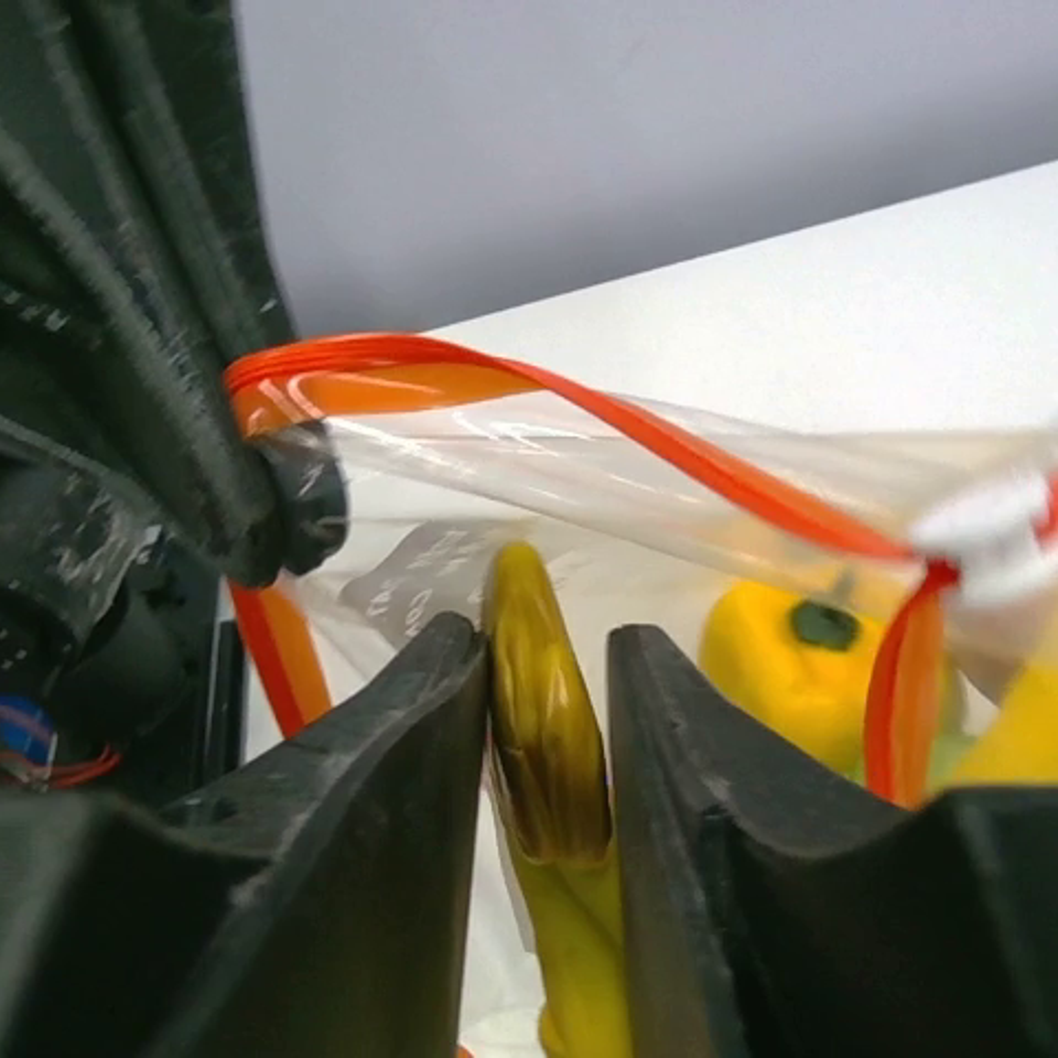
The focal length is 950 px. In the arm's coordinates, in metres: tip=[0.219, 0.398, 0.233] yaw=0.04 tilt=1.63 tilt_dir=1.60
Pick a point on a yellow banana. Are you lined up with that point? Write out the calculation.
Yellow banana: pixel (547, 739)
Going straight down, the gripper lands at: (549, 641)
Error right in the picture ≈ 0.002 m
Error up in the picture ≈ -0.024 m
Picture right, in the arm's axes = (cos(yaw), sin(yaw)) = (cos(0.04), sin(0.04)) = (0.999, 0.040)
Picture up, in the arm's axes = (-sin(yaw), cos(yaw)) = (-0.040, 0.999)
Move = error right × picture right + error up × picture up = 0.002 × (0.999, 0.040) + (-0.024) × (-0.040, 0.999) = (0.003, -0.024) m
New position = tip + move = (0.219, 0.398) + (0.003, -0.024) = (0.222, 0.374) m
Distance to move = √(0.003² + (-0.024)²) = 0.024 m
Lined up (within 0.02 m)? 0.024 ≥ 0.02, so no
